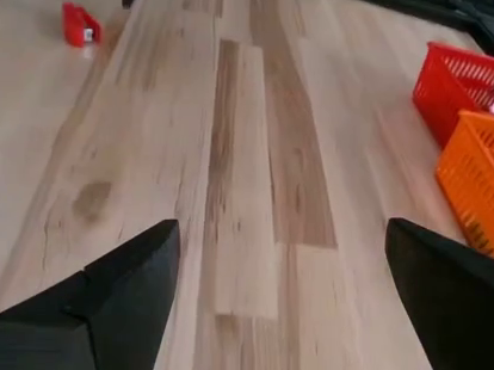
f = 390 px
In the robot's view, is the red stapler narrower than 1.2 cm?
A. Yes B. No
B
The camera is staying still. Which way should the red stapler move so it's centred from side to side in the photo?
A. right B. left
A
